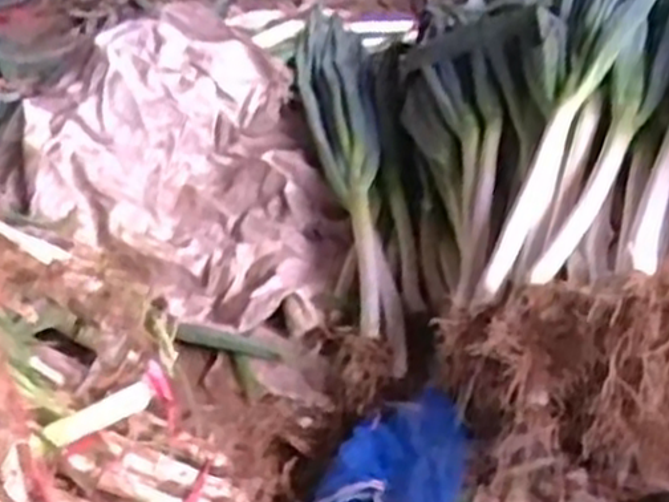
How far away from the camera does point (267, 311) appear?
125.4 centimetres

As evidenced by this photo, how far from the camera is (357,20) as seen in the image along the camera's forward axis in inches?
78.77

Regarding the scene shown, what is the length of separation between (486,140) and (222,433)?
55.7 centimetres

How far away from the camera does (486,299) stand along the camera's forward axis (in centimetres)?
105.4

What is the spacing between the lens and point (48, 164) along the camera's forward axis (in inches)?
56.47

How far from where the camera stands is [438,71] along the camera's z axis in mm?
1450

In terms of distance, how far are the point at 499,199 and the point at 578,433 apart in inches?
17.57

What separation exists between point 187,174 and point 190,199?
0.152 feet

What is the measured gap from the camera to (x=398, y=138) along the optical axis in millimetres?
1444

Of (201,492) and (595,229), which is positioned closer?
(201,492)

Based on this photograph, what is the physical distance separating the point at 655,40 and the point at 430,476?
2.198 feet

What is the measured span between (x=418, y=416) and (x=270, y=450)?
0.180 m

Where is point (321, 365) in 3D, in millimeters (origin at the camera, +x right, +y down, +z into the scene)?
(-16, 145, 1176)

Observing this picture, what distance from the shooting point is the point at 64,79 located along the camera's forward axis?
162.5 cm

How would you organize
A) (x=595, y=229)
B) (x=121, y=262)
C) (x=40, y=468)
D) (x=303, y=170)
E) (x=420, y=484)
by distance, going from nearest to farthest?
(x=40, y=468) → (x=420, y=484) → (x=595, y=229) → (x=121, y=262) → (x=303, y=170)

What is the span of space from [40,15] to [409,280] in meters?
1.469

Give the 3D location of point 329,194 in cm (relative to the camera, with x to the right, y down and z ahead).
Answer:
(-0.7, -8.7, 146.6)

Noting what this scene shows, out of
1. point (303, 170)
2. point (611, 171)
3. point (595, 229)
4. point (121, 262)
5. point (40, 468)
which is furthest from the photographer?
point (303, 170)

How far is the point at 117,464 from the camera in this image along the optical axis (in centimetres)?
95.6

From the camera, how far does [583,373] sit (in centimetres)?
96.2

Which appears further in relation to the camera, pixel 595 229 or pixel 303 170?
pixel 303 170

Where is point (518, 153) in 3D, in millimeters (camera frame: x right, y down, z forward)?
(255, -134, 1307)
